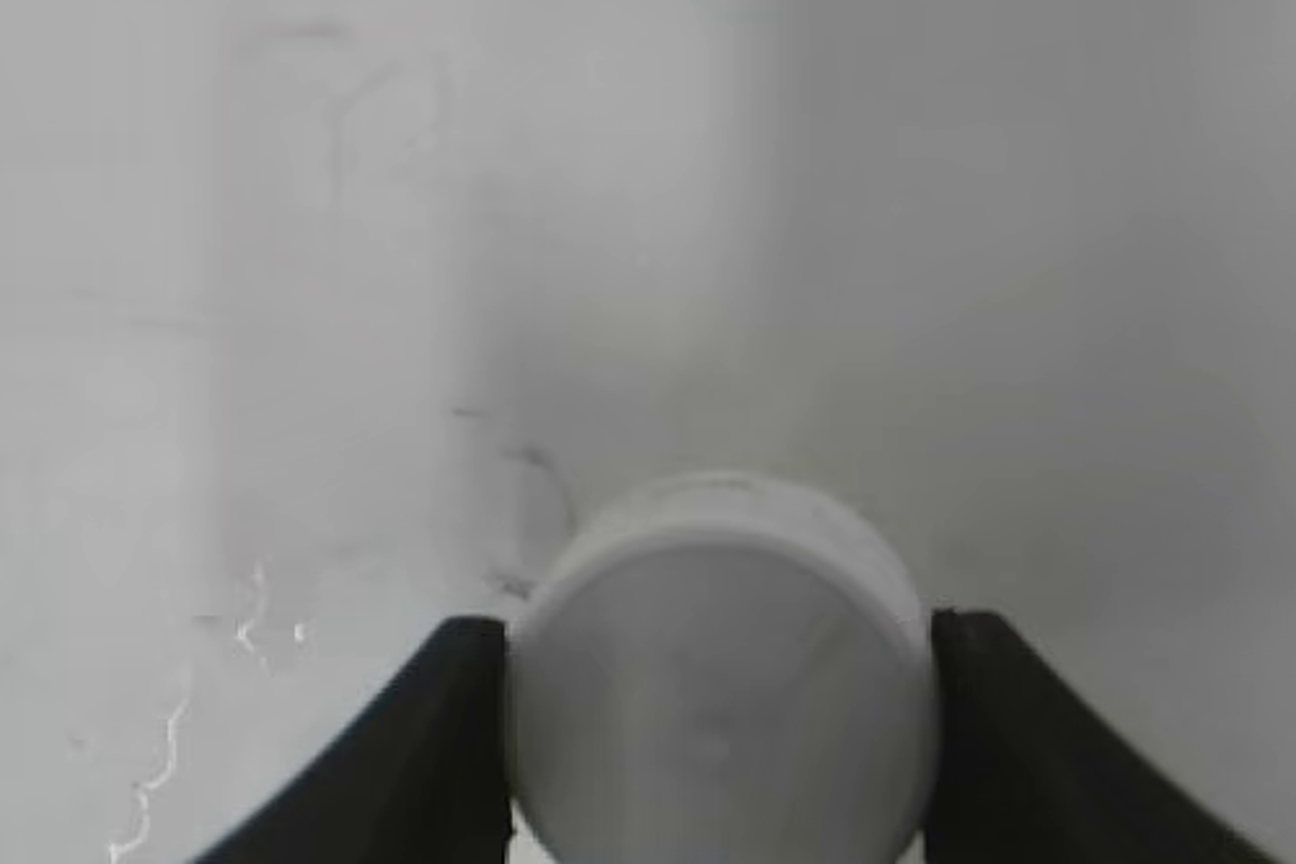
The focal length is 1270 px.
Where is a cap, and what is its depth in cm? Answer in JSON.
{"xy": [723, 702], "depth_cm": 10.6}
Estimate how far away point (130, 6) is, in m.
0.130
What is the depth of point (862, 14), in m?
0.124
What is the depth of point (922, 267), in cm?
12.7
